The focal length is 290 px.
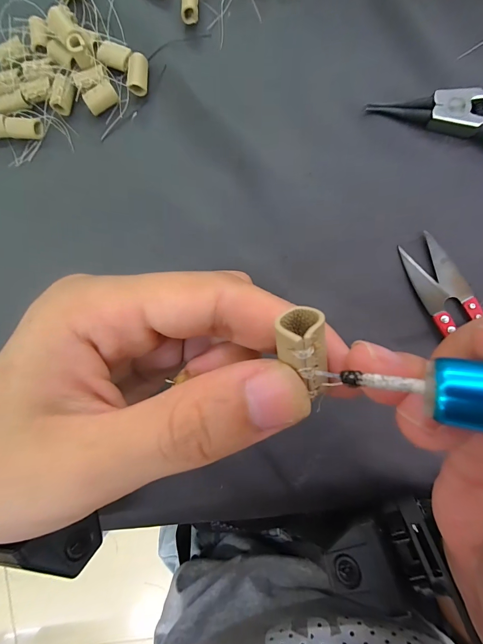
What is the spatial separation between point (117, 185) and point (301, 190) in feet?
0.383

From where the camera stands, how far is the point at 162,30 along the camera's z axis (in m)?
0.194

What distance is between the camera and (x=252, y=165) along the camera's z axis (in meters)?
0.178

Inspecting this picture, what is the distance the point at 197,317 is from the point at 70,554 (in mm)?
130

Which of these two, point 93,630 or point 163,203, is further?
point 93,630

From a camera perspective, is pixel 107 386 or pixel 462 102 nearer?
pixel 107 386

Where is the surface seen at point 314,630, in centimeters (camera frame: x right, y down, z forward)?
(4.7, 19.8, 18.7)

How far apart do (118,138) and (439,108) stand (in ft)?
0.640

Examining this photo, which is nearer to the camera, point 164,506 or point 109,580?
point 164,506

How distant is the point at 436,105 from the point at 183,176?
0.152 meters

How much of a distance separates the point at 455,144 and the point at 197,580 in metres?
0.391

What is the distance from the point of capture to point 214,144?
182mm

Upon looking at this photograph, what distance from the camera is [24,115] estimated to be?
7.52 inches

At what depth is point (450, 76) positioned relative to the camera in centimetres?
17.0

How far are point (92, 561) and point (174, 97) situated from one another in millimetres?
1387

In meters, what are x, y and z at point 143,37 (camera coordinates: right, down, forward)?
(-0.064, -0.186, 0.192)

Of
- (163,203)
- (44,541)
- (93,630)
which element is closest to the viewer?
(44,541)

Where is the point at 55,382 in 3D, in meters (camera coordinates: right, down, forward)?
(-0.045, 0.015, 0.071)

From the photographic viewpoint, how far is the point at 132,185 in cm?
18.6

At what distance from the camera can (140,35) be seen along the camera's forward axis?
19.2 cm

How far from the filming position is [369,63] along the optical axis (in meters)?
0.181

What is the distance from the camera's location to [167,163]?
186 mm

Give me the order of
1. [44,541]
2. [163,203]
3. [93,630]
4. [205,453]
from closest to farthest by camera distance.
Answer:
[205,453], [44,541], [163,203], [93,630]
